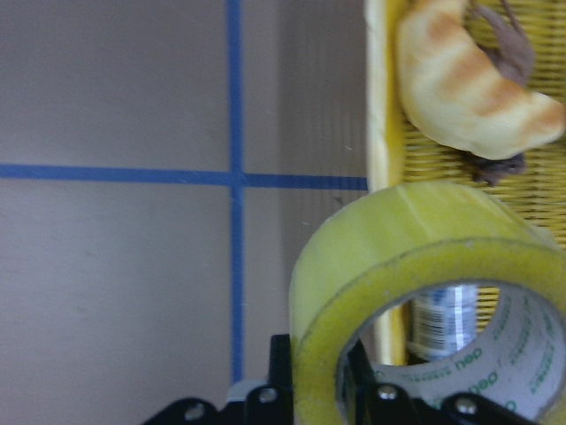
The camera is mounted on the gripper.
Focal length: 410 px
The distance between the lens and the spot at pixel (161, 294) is 31.4 cm.
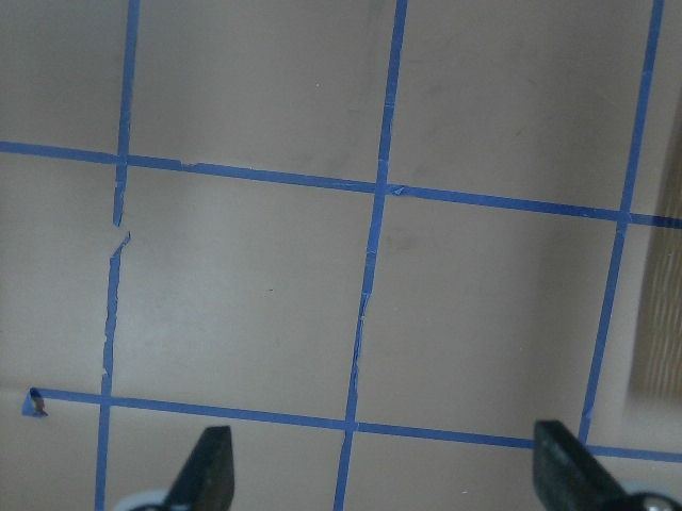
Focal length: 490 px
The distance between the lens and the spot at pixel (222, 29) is 44.9 cm.
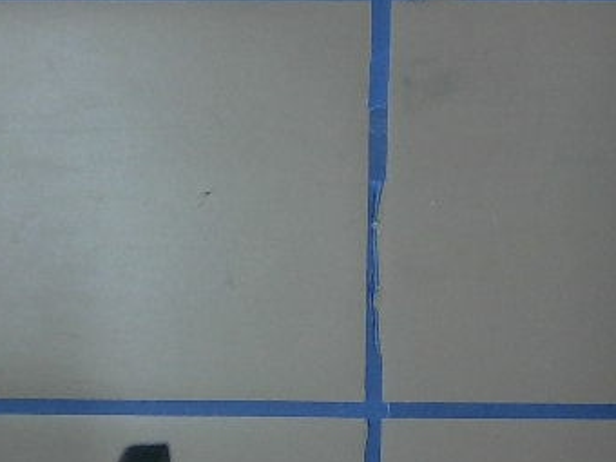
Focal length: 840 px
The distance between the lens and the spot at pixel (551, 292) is 46.7 cm.
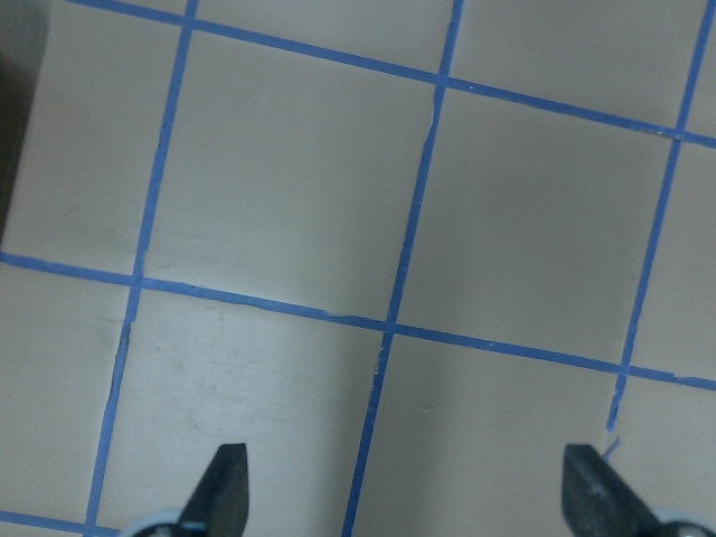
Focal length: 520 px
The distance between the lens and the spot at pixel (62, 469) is 47.6 cm.
